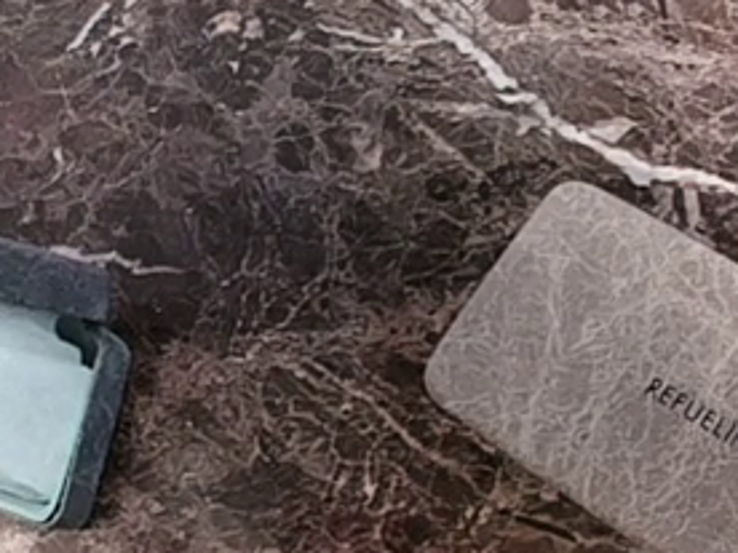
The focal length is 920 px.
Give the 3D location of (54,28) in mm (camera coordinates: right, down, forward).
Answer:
(-140, -107, 378)

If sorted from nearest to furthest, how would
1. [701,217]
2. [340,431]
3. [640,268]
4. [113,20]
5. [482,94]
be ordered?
[640,268]
[701,217]
[340,431]
[482,94]
[113,20]

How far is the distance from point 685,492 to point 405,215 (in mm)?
125

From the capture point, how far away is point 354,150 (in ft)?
0.952

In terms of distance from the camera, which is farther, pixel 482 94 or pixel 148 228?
pixel 148 228

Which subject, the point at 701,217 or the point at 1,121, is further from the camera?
the point at 1,121

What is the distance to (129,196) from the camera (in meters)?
0.322

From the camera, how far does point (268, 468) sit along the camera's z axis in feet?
0.863

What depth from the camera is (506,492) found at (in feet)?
0.766

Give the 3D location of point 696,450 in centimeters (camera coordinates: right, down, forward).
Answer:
(7.0, 3.7, 18.5)

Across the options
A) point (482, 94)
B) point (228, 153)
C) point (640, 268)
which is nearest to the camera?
point (640, 268)

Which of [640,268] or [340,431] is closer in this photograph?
[640,268]

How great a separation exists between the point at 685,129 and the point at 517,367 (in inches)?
3.70

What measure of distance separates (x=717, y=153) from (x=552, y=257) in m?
0.068

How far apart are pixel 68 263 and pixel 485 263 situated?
0.123 metres

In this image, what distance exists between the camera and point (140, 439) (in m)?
0.285

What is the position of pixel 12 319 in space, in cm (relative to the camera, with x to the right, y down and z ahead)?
(-12.3, 1.4, 29.9)

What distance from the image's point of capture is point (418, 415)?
0.251 m

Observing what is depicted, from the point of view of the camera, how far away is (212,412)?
27.7 cm

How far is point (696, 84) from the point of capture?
25.2 centimetres

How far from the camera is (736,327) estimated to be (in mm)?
191

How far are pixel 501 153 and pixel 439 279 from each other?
0.042 metres

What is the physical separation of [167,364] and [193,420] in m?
0.022
